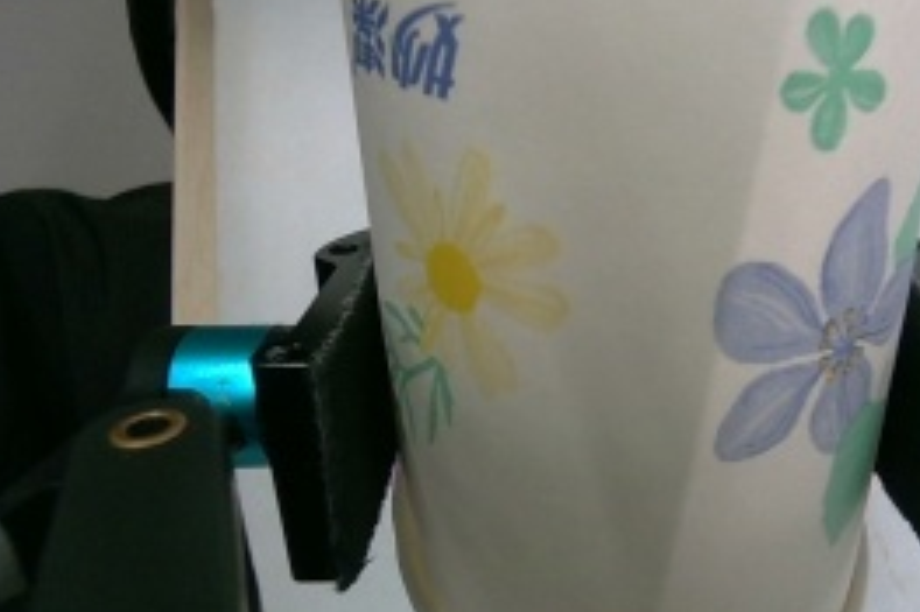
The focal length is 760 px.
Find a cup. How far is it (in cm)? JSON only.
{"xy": [648, 68], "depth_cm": 6.0}
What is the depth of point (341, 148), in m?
0.22
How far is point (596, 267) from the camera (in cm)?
6.7
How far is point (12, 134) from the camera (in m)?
1.06
